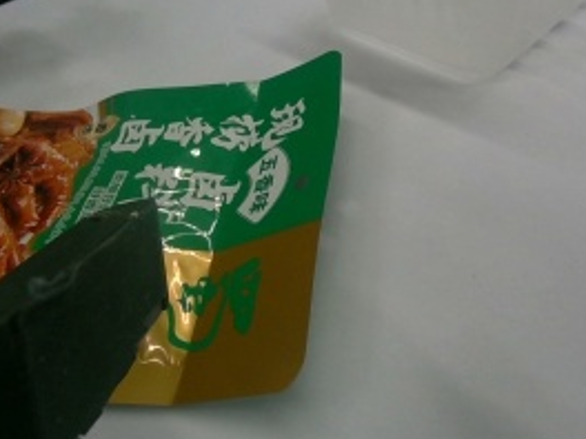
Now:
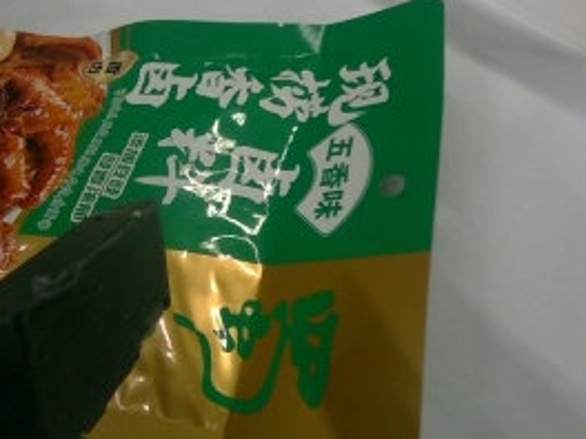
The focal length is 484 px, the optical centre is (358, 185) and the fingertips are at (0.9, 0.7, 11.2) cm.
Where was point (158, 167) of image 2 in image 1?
[135, 192]
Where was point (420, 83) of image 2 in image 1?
[324, 112]
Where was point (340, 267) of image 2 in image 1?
[264, 242]
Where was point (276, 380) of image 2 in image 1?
[219, 324]
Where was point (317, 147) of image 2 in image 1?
[252, 166]
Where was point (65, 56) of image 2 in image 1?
[64, 124]
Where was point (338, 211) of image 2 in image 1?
[265, 206]
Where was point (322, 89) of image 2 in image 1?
[258, 126]
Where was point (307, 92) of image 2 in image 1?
[247, 129]
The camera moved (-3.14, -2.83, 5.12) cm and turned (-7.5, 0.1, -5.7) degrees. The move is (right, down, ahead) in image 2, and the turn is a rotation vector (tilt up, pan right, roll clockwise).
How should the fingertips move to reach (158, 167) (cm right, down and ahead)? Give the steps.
Same point in image 1: (135, 192)
Lens distortion: small
With the camera's turn undone = (135, 192) rotated by (7.5, -0.1, 5.7) degrees = (135, 106)
Shift in y = 106 − 167 = -61 px
Pixels from centre = 106 − 185 = -79 px
Depth = (focal length × move down − pixels from centre × move ahead) / shift = (484 × (-2.83) − (-79) × 5.12) / (-61) = (-1369.72 − (-404.48)) / (-61) = -965.24 / (-61) = 15.8 cm
Right of the camera = (x − centre x) × depth / focal length = (158 − 358) × 15.8 / 484 = -6.5 cm
Down from the camera = (y − centre y) × depth / focal length = (167 − 185) × 15.8 / 484 = -0.6 cm
Offset = (right, down, depth) − fingertips = (-6.5, -0.6, 15.8) − (0.9, 0.7, 11.2) = (-7.4, -1.3, 4.6) cm
Between the fingers? no
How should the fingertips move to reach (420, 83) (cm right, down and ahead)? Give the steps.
Same point in image 1: (324, 112)
Lens distortion: small
With the camera's turn undone = (324, 112) rotated by (7.5, -0.1, 5.7) degrees = (333, 42)
Shift in x = 333 − 420 = -87 px
Pixels from centre = 333 − 358 = -25 px
Depth = (focal length × move right − pixels from centre × move ahead) / shift = (484 × (-3.14) − (-25) × 5.12) / (-87) = (-1519.76 − (-128)) / (-87) = -1391.76 / (-87) = 16.0 cm
Right of the camera = (x − centre x) × depth / focal length = (420 − 358) × 16.0 / 484 = 2.0 cm
Down from the camera = (y − centre y) × depth / focal length = (83 − 185) × 16.0 / 484 = -3.4 cm
Offset = (right, down, depth) − fingertips = (2.0, -3.4, 16.0) − (0.9, 0.7, 11.2) = (1.1, -4.1, 4.8) cm
Between the fingers? no
